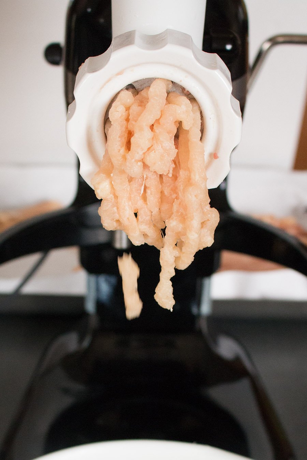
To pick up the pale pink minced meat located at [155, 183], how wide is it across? Approx. 5.4 centimetres
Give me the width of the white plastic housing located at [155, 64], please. Approx. 7.3 centimetres
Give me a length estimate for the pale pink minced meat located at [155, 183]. Approx. 10.6 centimetres
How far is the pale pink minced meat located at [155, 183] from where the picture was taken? Approx. 29.7 centimetres
